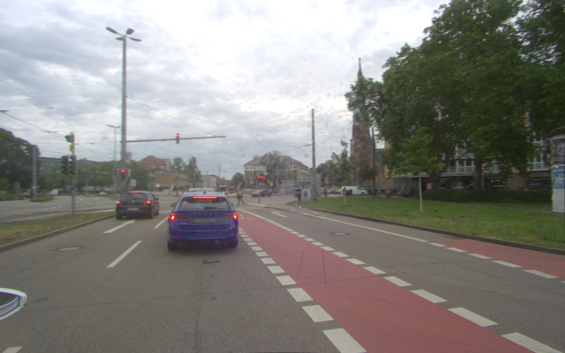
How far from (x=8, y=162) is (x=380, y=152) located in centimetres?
9751

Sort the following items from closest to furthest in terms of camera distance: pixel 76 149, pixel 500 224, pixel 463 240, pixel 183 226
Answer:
pixel 183 226 → pixel 463 240 → pixel 500 224 → pixel 76 149

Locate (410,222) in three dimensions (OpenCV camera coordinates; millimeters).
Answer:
(5550, 1718, 12620)

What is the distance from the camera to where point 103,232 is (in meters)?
10.1

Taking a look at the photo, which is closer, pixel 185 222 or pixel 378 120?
pixel 185 222

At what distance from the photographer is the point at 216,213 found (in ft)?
21.8

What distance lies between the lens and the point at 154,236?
925 cm

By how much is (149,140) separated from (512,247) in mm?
24100

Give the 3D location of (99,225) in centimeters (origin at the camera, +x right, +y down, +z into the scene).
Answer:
(-766, 175, 1209)

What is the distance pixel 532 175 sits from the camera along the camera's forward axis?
41688 millimetres

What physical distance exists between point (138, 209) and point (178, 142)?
435 inches

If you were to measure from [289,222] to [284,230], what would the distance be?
2.67 meters

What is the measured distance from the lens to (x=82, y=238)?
8.82 m

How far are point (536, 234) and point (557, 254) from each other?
8.24 feet

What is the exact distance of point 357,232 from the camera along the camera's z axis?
1053 cm

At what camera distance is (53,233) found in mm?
9640

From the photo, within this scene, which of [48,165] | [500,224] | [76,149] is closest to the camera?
[500,224]

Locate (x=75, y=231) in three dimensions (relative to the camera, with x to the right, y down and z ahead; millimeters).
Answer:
(-7349, 1703, 10252)

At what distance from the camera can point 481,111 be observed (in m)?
22.7

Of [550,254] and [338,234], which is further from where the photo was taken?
[338,234]

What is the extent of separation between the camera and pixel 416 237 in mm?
9355

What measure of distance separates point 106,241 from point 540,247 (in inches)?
459

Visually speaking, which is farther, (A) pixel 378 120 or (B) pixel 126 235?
(A) pixel 378 120
